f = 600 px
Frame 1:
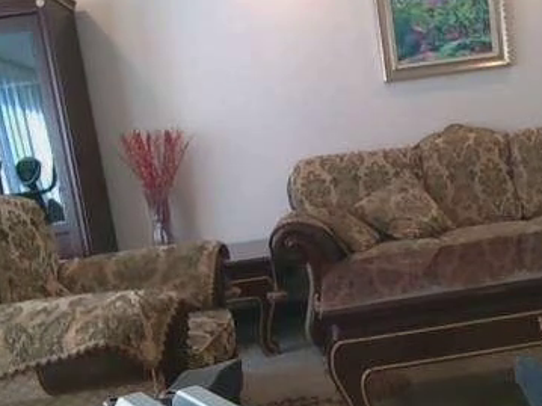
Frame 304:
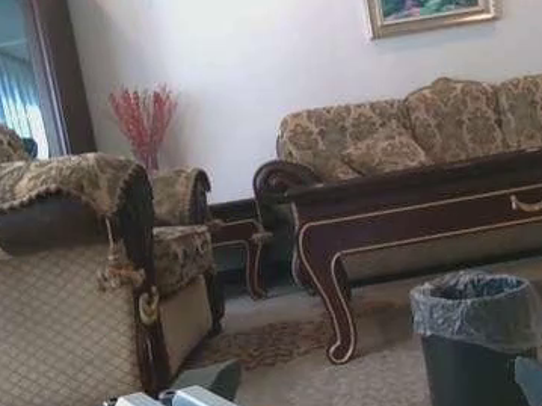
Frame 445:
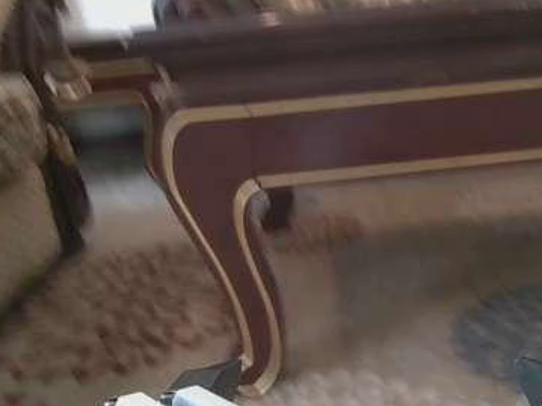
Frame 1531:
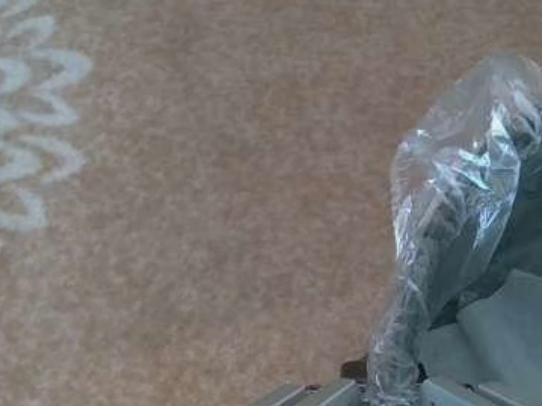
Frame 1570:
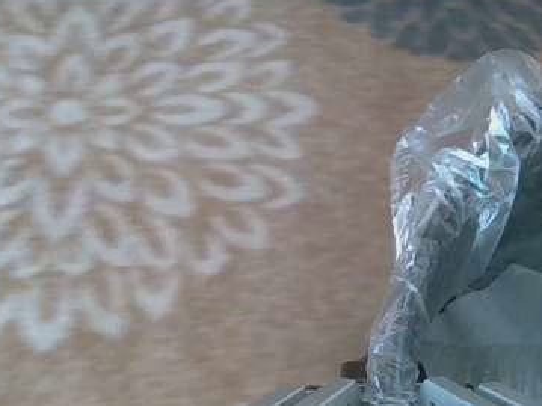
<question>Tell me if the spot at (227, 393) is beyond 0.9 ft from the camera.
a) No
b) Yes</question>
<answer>b</answer>
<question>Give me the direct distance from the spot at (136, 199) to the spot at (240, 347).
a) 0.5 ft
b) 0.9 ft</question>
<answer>a</answer>
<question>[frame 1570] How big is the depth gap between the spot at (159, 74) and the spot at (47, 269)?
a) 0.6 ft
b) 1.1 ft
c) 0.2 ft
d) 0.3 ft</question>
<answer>d</answer>
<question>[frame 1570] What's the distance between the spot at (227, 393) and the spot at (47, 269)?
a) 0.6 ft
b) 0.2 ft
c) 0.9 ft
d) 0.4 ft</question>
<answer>a</answer>
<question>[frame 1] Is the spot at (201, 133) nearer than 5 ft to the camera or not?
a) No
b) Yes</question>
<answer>a</answer>
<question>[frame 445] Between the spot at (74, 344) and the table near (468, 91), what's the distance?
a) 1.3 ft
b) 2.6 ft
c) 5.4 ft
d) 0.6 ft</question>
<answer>b</answer>
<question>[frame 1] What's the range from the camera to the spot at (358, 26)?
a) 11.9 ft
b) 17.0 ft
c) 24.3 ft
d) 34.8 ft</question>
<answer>a</answer>
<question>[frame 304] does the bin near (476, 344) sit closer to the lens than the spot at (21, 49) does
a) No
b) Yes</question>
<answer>b</answer>
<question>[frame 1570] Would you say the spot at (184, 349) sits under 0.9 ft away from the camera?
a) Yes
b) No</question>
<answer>b</answer>
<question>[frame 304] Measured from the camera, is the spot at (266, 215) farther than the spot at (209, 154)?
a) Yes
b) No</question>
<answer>b</answer>
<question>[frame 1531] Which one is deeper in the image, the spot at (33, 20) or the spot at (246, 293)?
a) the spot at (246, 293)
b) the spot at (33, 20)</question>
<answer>b</answer>
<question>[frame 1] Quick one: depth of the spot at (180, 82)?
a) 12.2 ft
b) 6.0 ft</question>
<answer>a</answer>
